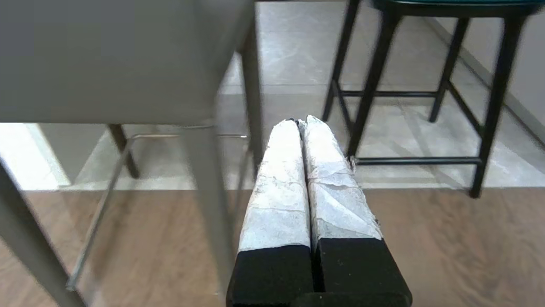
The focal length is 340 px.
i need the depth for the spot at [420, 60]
1.656 metres
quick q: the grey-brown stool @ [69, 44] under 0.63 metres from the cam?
yes
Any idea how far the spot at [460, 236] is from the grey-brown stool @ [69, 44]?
0.970 metres
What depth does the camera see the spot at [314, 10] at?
2.169 metres
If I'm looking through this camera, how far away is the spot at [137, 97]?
0.353 metres
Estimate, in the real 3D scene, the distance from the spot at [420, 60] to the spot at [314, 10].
0.830 metres
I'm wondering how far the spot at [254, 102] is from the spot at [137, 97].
0.488 metres
